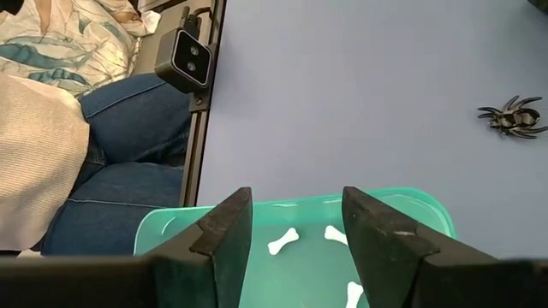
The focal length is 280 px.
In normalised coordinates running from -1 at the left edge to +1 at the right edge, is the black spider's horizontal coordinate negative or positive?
positive
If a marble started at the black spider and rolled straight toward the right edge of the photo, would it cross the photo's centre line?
no
